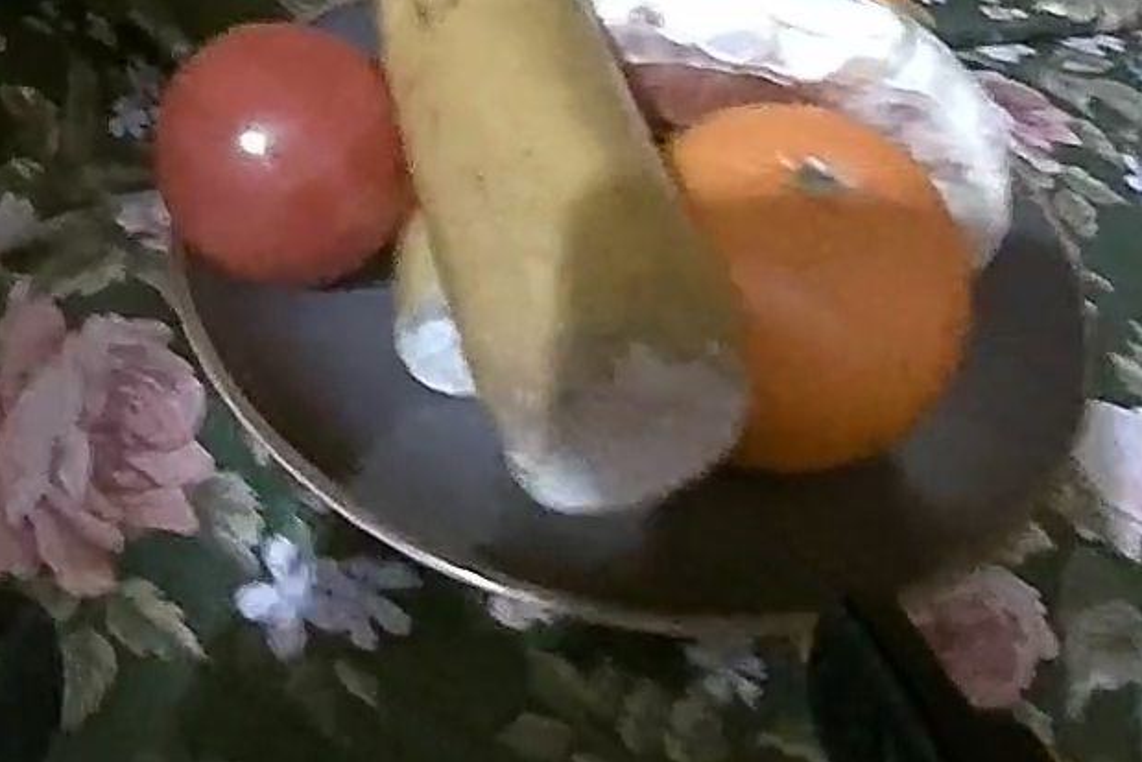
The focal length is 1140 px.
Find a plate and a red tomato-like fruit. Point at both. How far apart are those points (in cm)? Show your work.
Plate: pixel (748, 548), depth ≈ 19.1 cm
Red tomato-like fruit: pixel (275, 124), depth ≈ 19.5 cm
Difference in the image plane ≈ 11.1 cm
Depth difference = 19.5 − 19.1 = 0.4 cm
Distance = √(difference in the image plane² + depth difference²) = √(11.1² + 0.4²) = 11.1 cm
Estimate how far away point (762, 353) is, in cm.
18.0
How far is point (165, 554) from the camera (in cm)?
19.7
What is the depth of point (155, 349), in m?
0.223
